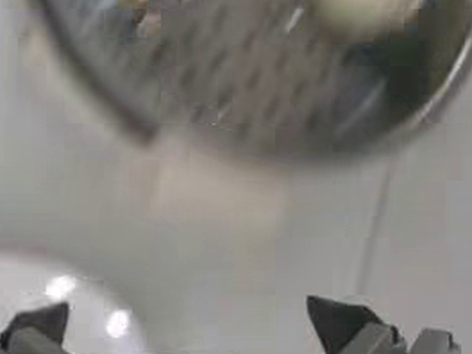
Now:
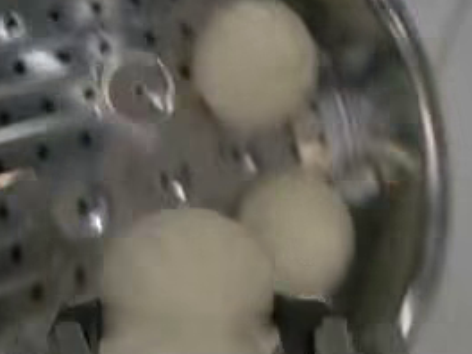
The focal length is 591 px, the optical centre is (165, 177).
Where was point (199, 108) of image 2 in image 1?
out of view
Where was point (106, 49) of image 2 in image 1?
out of view
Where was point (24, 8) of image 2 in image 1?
out of view
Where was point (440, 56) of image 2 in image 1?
out of view
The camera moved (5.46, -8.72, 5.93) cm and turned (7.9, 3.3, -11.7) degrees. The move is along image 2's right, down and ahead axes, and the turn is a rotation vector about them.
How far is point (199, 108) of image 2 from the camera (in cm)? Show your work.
Match in image 1: out of view, so can't triangulate
Estimated depth ≈ 35.5 cm
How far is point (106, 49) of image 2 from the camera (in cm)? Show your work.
Match in image 1: out of view, so can't triangulate
Estimated depth ≈ 33.3 cm
